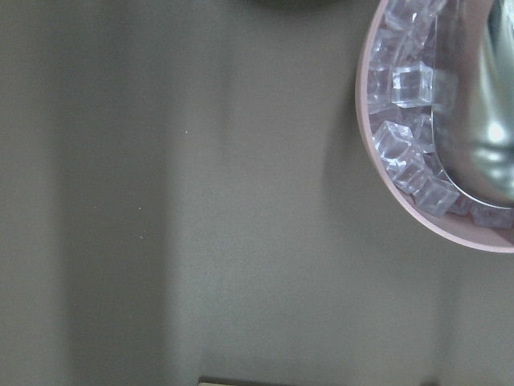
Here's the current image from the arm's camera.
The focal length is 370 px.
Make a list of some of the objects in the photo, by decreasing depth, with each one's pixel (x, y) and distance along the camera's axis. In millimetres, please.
1. clear plastic ice cube: [462, 206]; 251 mm
2. clear plastic ice cube: [483, 215]; 249 mm
3. clear plastic ice cube: [409, 178]; 240 mm
4. clear plastic ice cube: [436, 196]; 239 mm
5. clear plastic ice cube: [431, 160]; 237 mm
6. pink bowl: [458, 229]; 237 mm
7. clear plastic ice cube: [421, 127]; 236 mm
8. clear plastic ice cube: [413, 84]; 235 mm
9. clear plastic ice cube: [379, 84]; 234 mm
10. clear plastic ice cube: [392, 140]; 233 mm
11. clear plastic ice cube: [423, 29]; 233 mm
12. clear plastic ice cube: [387, 44]; 231 mm

